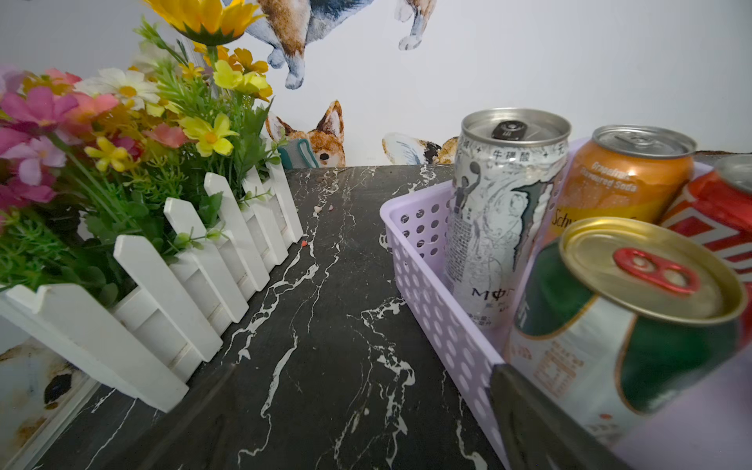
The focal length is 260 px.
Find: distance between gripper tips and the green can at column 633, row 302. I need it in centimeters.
9.7 cm

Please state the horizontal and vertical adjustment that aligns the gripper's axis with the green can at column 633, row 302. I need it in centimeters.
9.4 cm to the right and 2.5 cm up

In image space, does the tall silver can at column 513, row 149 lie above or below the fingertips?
above

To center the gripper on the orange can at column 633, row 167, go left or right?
right

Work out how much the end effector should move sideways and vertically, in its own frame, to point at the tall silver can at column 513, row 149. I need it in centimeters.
7.2 cm to the right and 6.3 cm up

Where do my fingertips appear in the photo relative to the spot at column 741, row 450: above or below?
above

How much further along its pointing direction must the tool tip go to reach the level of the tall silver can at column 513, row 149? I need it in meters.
0.070 m

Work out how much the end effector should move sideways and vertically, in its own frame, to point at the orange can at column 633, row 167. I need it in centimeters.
17.4 cm to the right and 4.4 cm up

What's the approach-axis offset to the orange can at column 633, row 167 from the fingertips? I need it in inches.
4.2 in

